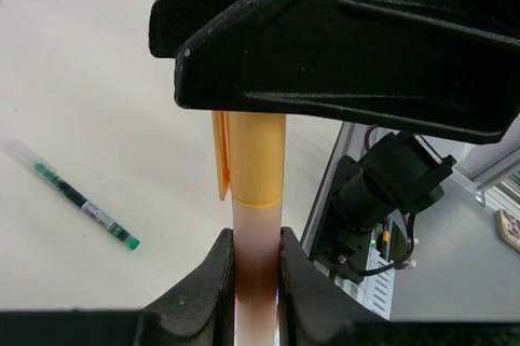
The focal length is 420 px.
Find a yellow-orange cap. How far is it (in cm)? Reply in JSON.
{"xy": [254, 156], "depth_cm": 10.0}
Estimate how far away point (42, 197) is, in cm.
35.7
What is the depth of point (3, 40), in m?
0.43
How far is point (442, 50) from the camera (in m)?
0.10
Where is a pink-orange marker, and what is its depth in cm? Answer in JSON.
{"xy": [256, 286], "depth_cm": 12.9}
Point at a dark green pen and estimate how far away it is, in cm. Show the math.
Position in the image: (77, 196)
Opposite edges: (8, 143), (138, 245)
Size in the image = √((138 - 8)² + (245 - 143)²) = 165 px
True size ≈ 14.6 cm
Distance from the camera = focal length · true size / size in the image = 420 · 14.6 / 165 = 37.2 cm
